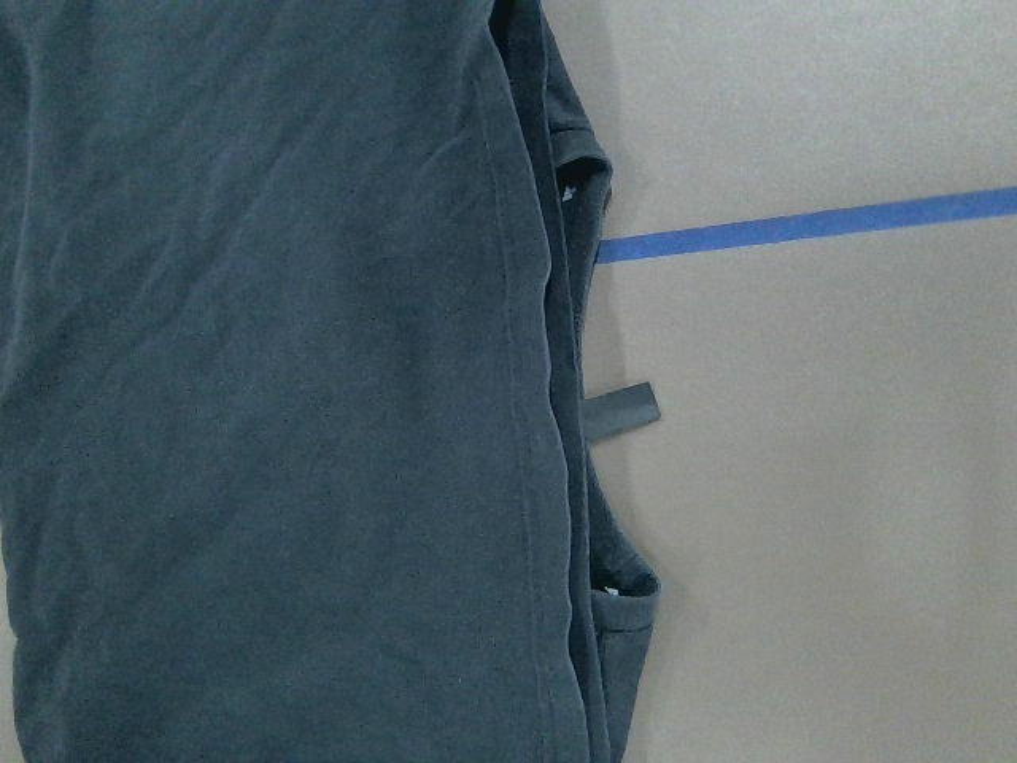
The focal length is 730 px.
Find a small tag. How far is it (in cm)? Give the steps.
Pixel: (618, 407)
Edge pixels: (584, 423), (655, 400)
Apparent span = sqrt((655 - 584)^2 + (423 - 400)^2) = 75 px
Actual span ≈ 3.1 cm
Depth = focal length * actual span / apparent span = 730 * 3.1 / 75 = 30.2 cm
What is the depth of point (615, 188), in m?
0.311
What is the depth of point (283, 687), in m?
0.357
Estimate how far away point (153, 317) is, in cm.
38.2
